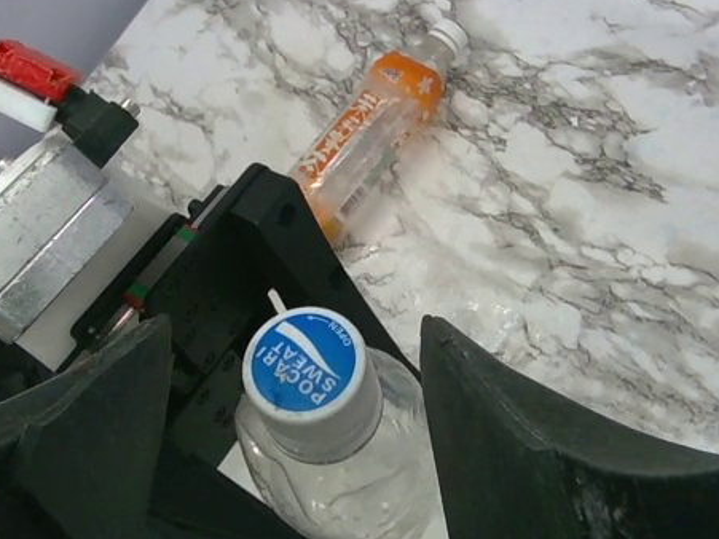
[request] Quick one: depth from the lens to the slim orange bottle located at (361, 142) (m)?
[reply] Roughly 0.484 metres.
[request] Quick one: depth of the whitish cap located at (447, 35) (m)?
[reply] Roughly 0.499 metres.
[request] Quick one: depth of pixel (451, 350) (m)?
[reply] Roughly 0.119 metres.
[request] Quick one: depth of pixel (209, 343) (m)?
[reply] Roughly 0.208 metres.
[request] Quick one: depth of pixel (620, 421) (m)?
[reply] Roughly 0.442 metres.
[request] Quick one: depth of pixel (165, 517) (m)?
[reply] Roughly 0.183 metres.
